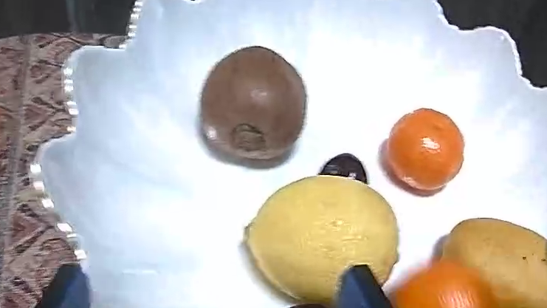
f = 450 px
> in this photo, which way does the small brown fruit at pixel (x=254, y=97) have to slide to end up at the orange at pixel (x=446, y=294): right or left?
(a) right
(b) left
(a) right
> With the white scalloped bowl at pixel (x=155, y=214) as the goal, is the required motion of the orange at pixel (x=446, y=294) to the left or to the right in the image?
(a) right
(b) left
(b) left
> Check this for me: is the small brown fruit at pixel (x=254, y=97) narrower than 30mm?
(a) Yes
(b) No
(b) No
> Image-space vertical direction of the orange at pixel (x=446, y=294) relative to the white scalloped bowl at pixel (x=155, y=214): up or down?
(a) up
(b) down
(b) down
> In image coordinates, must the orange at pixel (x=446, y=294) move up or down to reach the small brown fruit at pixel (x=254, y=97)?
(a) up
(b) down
(a) up
